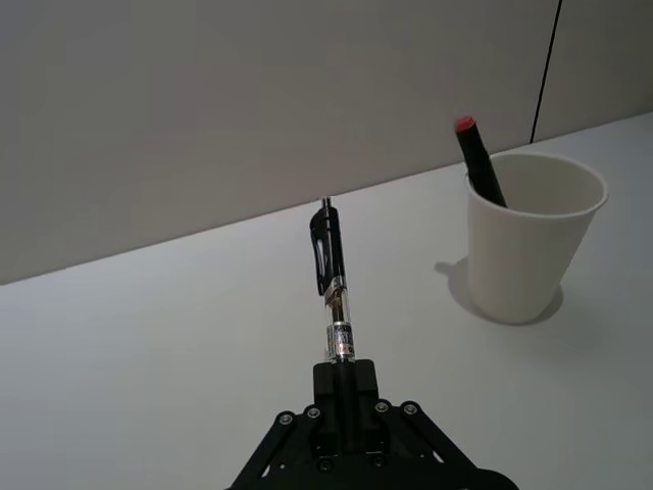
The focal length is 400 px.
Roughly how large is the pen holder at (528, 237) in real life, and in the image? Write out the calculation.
True span ≈ 12.3 cm
Opposite edges: (474, 302), (554, 156)
Apparent span = √((554 − 474)² + (302 − 156)²) = 166 px
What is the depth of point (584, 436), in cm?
24.4
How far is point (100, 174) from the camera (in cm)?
39.0
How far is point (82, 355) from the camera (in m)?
0.330
